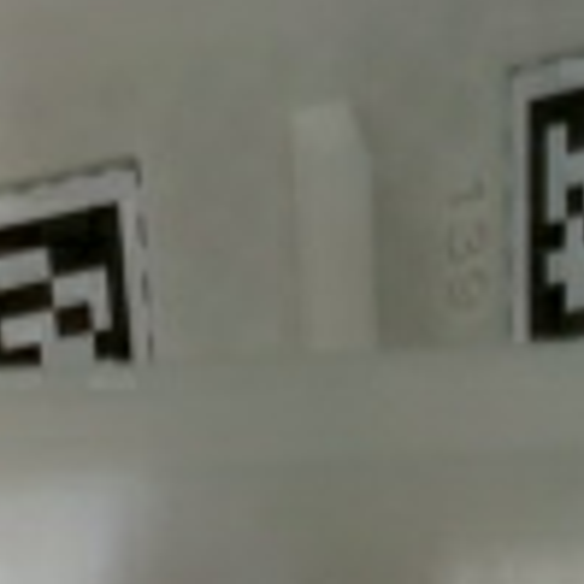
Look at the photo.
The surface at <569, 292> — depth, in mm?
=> 132 millimeters
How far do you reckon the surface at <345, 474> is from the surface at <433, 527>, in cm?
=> 0.7 centimeters
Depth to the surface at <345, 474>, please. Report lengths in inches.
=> 2.8 inches
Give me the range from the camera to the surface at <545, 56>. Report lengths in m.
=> 0.126 meters
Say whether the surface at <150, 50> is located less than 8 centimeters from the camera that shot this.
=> No
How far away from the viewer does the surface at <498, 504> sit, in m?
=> 0.074 meters
